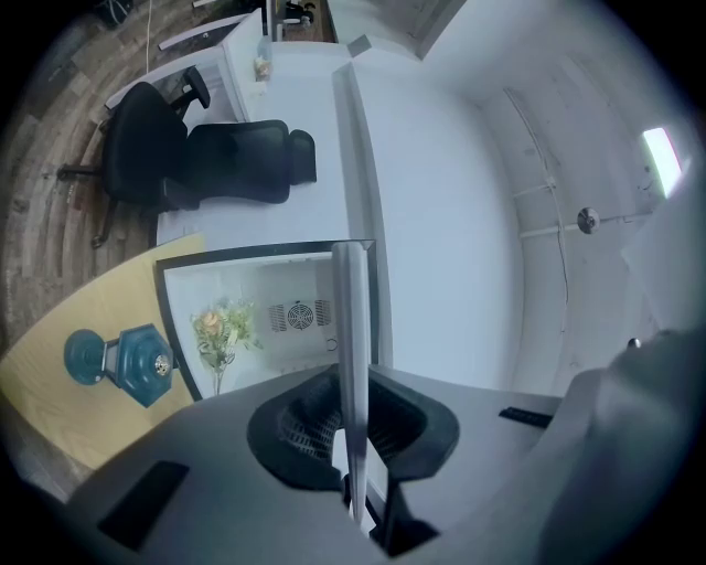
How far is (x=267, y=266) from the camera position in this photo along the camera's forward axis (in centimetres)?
46.6

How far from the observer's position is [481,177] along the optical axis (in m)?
1.036

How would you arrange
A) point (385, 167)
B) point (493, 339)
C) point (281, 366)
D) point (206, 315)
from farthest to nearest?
1. point (493, 339)
2. point (385, 167)
3. point (281, 366)
4. point (206, 315)

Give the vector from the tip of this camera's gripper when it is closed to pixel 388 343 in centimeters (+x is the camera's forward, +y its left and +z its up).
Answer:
(79.6, -19.9, -30.0)

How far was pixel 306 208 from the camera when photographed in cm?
83.9

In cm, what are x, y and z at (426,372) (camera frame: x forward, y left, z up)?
(96.2, -48.4, -59.4)

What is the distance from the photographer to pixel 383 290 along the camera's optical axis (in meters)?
0.903

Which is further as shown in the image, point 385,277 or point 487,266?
point 487,266

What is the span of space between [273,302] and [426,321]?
32.96 inches

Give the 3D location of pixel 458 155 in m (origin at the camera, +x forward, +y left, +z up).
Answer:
(0.974, -0.819, 0.988)

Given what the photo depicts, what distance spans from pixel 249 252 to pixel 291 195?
0.704 m

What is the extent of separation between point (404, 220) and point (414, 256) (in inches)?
8.26

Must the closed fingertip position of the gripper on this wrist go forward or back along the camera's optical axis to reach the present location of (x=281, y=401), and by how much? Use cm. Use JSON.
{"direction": "back", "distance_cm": 4.6}

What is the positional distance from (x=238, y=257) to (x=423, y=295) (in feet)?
2.958

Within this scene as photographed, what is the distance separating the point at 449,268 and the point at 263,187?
114.3 centimetres

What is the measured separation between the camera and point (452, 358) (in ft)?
3.310

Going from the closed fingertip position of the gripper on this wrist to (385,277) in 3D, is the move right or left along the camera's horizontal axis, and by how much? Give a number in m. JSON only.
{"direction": "right", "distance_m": 0.167}

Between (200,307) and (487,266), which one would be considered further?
(487,266)

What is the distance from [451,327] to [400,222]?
749 mm

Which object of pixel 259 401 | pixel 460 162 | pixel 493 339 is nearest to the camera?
pixel 259 401

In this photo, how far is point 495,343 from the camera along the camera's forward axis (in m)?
1.129

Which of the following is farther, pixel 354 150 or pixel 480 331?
pixel 480 331

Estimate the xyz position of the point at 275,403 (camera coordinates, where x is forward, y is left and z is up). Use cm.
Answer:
(6.1, 3.5, -5.5)

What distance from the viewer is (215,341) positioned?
303mm

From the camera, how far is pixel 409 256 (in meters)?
0.881

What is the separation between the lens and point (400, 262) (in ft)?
2.853

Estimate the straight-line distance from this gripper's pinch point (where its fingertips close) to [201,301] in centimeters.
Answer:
40.6
